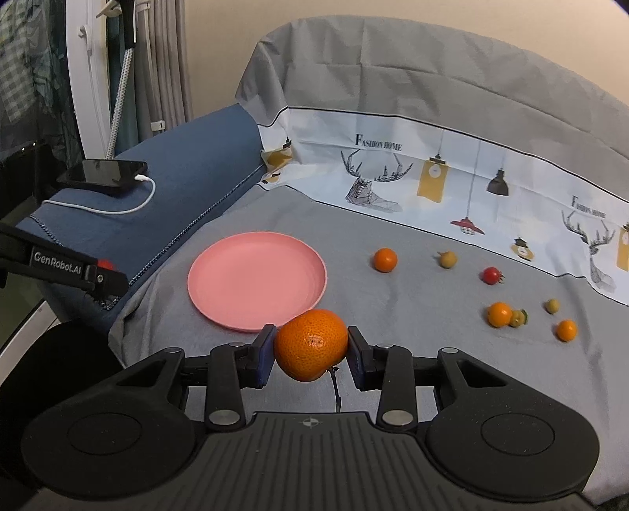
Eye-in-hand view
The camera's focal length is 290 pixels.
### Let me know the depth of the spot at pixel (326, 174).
70.4 cm

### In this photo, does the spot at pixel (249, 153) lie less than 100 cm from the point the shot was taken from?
yes

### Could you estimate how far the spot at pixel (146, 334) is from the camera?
32.1 cm

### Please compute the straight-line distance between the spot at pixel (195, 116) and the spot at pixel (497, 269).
115.7 cm

